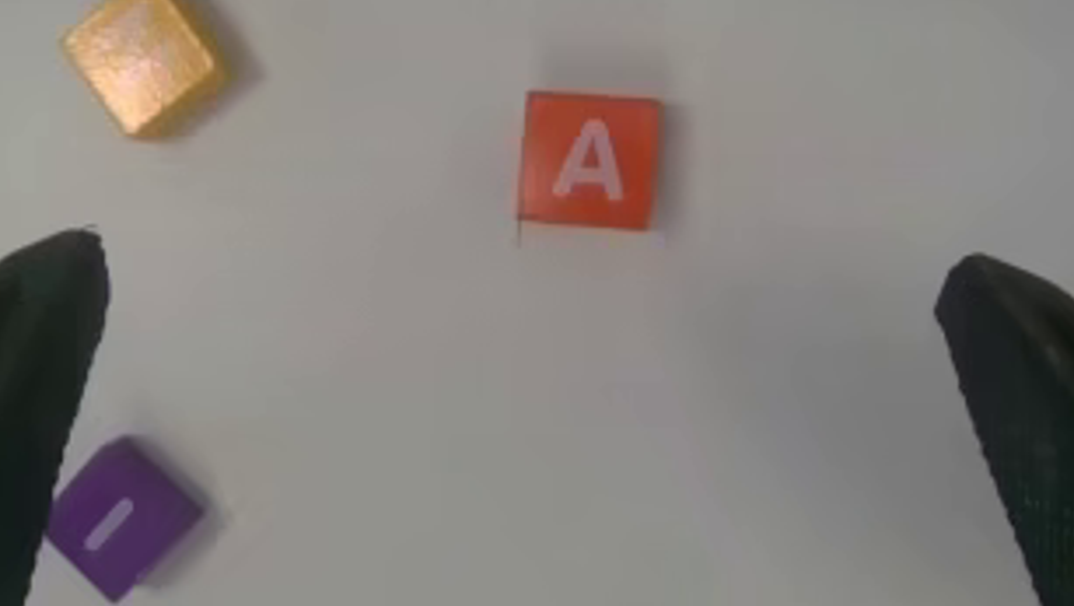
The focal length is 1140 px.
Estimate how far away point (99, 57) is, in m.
0.271
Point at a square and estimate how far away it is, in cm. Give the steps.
Pixel: (141, 54)
Endpoints: (104, 1), (188, 113)
Size in the image = √((188 − 104)² + (113 − 1)²) = 140 px
Real size ≈ 3.3 cm
Depth = focal length × real size / size in the image = 1140 × 3.3 / 140 = 26.9 cm
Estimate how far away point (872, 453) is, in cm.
27.1
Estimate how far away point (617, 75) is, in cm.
26.9
